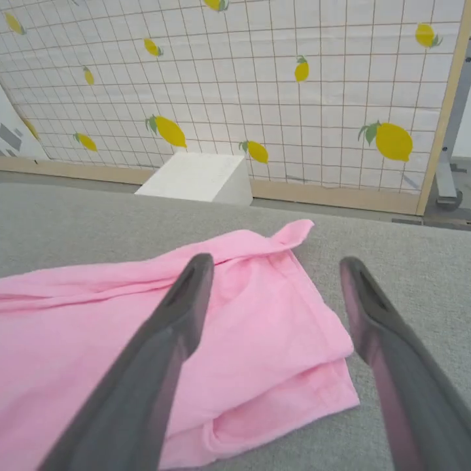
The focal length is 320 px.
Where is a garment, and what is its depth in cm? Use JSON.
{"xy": [265, 327], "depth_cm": 21.1}
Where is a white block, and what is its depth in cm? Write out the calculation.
Position in the image: (195, 178)
Opposite edges: (155, 172), (249, 179)
Size in pixels = sqrt((249 - 155)**2 + (179 - 172)**2) = 94 px
Real size ~ 25.7 cm
Depth = focal length * real size / size in pixels = 320 * 25.7 / 94 = 87.5 cm
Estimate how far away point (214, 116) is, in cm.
83.6
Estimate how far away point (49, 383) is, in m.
0.185
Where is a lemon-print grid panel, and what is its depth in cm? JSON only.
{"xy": [265, 79], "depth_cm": 72.9}
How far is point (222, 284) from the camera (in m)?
0.231
